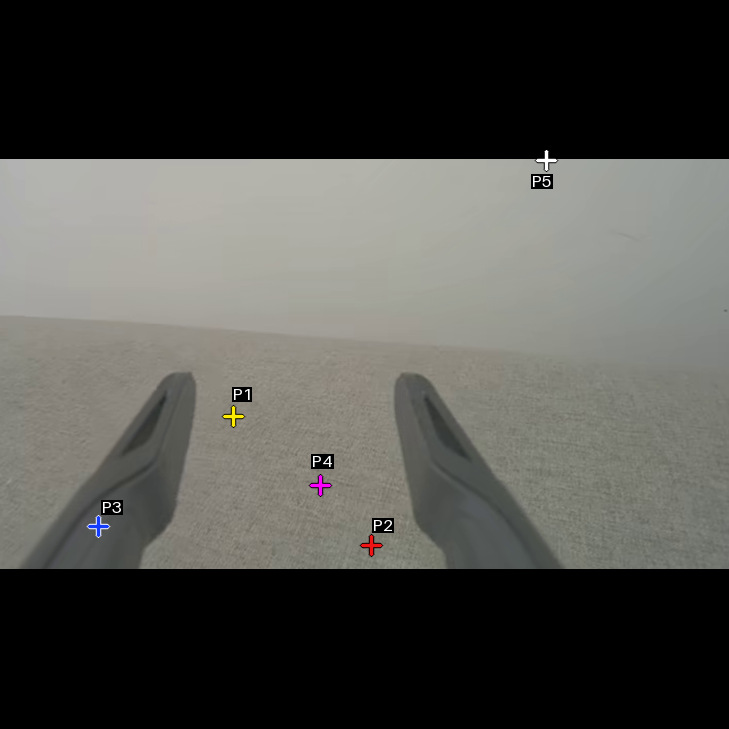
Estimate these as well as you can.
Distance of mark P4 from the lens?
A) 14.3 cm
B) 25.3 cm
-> B
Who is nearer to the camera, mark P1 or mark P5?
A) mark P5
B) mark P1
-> B
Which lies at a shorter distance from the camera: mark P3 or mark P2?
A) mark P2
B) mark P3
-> B
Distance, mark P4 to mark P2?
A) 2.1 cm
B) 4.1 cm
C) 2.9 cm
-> B
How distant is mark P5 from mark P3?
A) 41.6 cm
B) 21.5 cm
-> A
